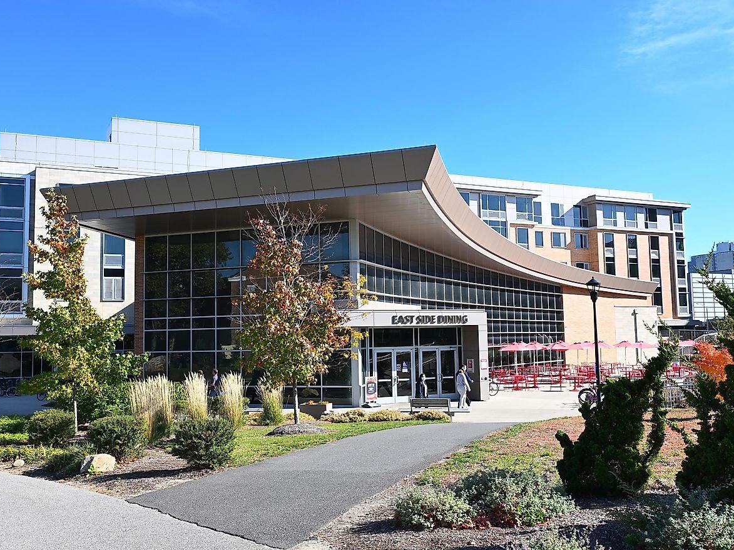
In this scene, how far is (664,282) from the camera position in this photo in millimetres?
72609

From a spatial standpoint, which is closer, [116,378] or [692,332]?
[116,378]

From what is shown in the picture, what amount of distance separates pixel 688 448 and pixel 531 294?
39.5 m

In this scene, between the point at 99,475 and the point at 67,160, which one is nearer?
the point at 99,475

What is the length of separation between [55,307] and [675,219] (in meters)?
71.9

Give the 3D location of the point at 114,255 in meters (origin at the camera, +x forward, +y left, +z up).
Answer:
(43.73, 16.81, 1.31)

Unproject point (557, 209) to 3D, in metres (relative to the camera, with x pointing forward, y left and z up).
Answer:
(74.68, -21.60, 7.40)

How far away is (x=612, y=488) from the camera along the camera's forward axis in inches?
316

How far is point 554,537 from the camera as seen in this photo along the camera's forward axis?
571 centimetres

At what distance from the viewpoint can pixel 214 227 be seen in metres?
25.8

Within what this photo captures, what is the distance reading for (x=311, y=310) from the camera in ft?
59.7

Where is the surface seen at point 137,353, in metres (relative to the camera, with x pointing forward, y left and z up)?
(26.69, 9.29, -3.19)

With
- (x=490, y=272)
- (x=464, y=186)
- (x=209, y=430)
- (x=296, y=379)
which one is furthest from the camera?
(x=464, y=186)

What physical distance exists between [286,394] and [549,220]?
55586 millimetres

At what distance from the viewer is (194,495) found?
953 cm

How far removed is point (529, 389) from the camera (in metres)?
34.1

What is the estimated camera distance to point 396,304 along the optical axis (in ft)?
90.8

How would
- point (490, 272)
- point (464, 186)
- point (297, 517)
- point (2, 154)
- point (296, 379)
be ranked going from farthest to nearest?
1. point (464, 186)
2. point (2, 154)
3. point (490, 272)
4. point (296, 379)
5. point (297, 517)

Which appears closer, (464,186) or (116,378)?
(116,378)

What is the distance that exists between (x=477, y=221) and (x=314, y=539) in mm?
22648

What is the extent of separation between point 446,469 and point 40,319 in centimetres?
1160

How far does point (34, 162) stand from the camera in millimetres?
50492

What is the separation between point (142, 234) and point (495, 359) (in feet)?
74.8
